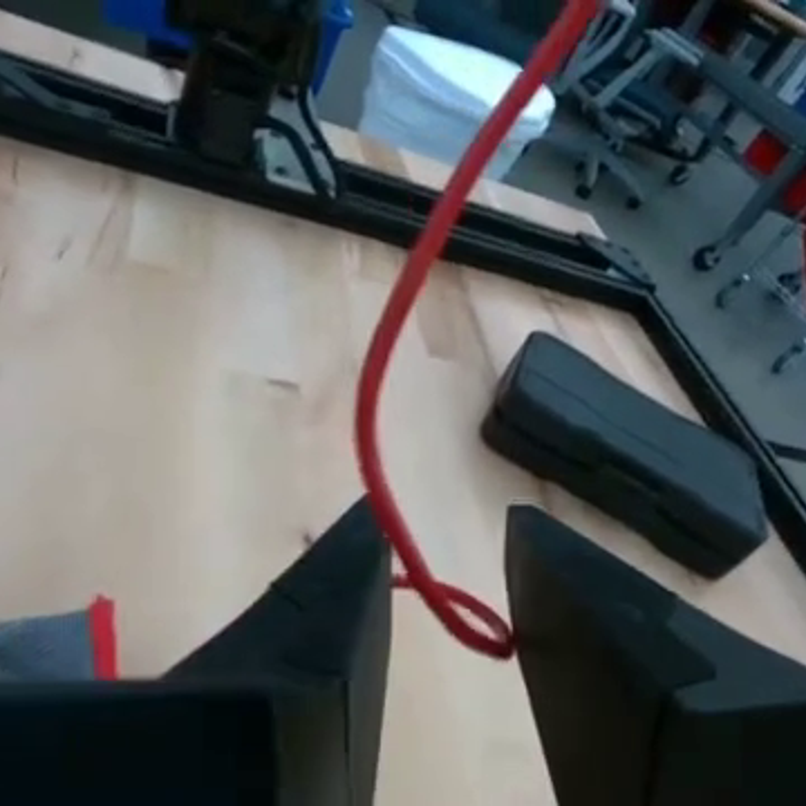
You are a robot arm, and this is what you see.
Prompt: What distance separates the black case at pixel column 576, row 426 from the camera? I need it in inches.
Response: roughly 14.8 in

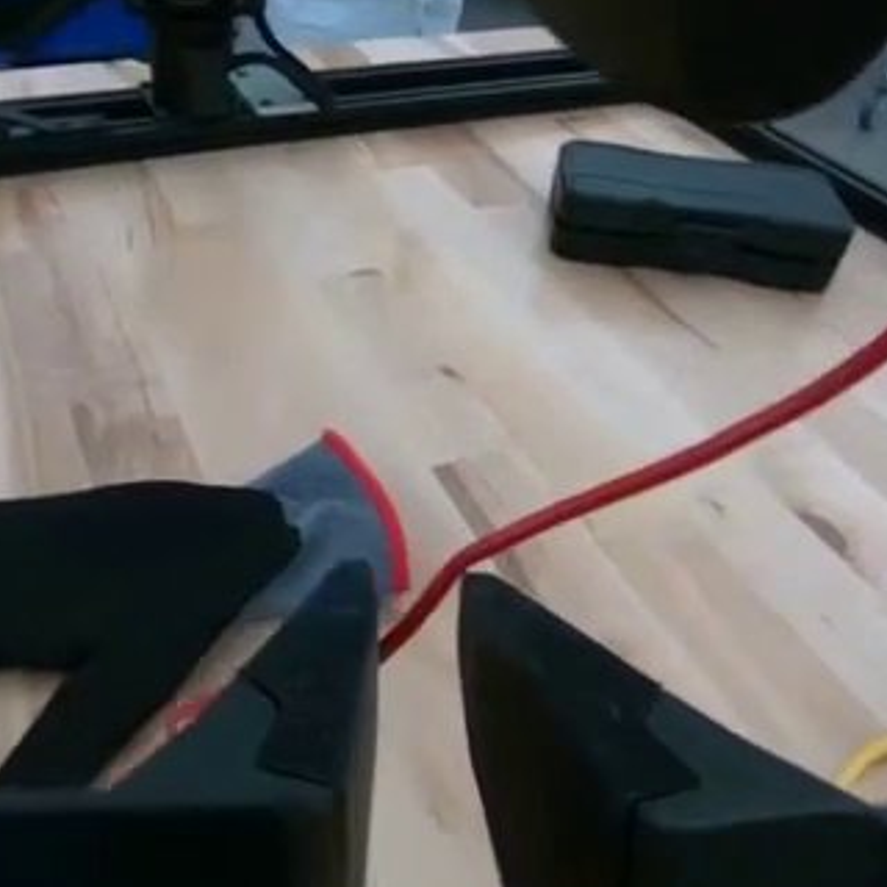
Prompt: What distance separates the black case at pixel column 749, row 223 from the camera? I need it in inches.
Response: roughly 19.0 in

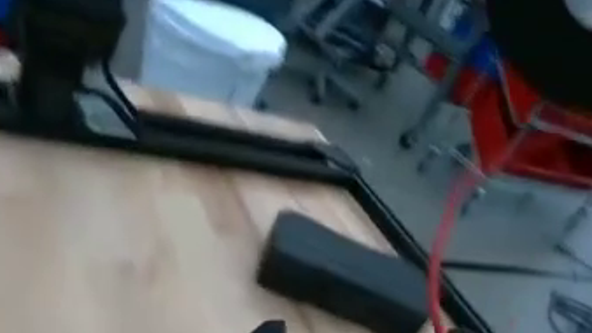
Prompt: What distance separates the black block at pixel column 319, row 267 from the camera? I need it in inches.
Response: roughly 18.9 in

